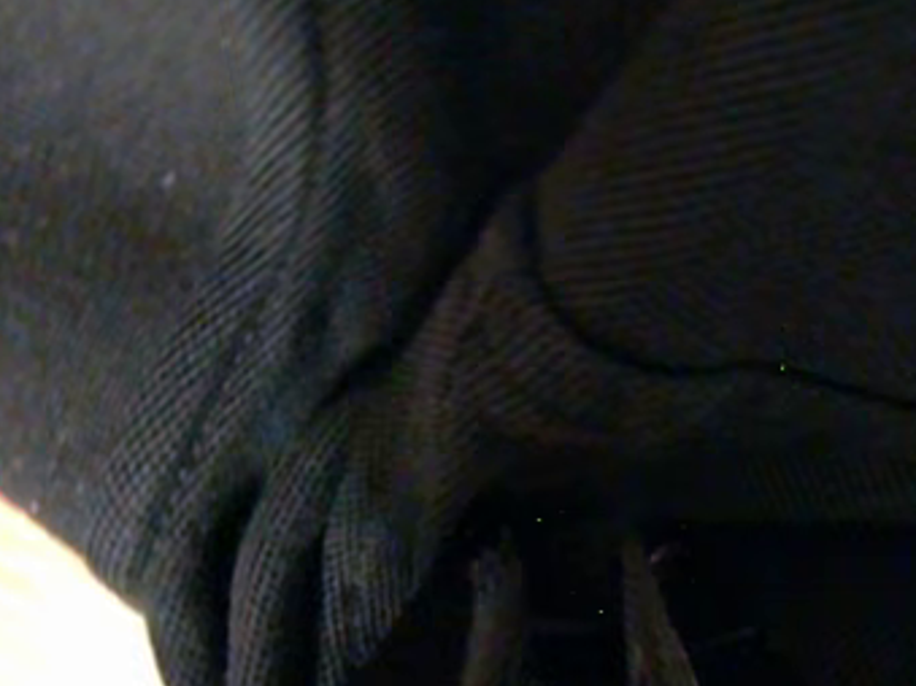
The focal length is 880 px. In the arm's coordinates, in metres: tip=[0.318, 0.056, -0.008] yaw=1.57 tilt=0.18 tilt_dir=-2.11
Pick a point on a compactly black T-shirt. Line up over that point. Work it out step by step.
Compactly black T-shirt: at (622, 220)
Where the gripper would land: (569, 526)
Offset right in the image ≈ 0.004 m
Offset up in the image ≈ 0.037 m
Image right, in the arm's axes = (cos(yaw), sin(yaw)) = (cos(1.57), sin(1.57)) = (0.001, 1.000)
Image up, in the arm's axes = (-sin(yaw), cos(yaw)) = (-1.000, 0.001)
Move = offset right · image right + offset up · image up = 0.004 · (0.001, 1.000) + 0.037 · (-1.000, 0.001) = (-0.037, 0.004) m
New position = tip + move = (0.318, 0.056) + (-0.037, 0.004) = (0.281, 0.060) m
Length of the move = √((-0.037)² + 0.004²) = 0.037 m
Already lined up (within 0.02 m)? 0.037 ≥ 0.02, so no
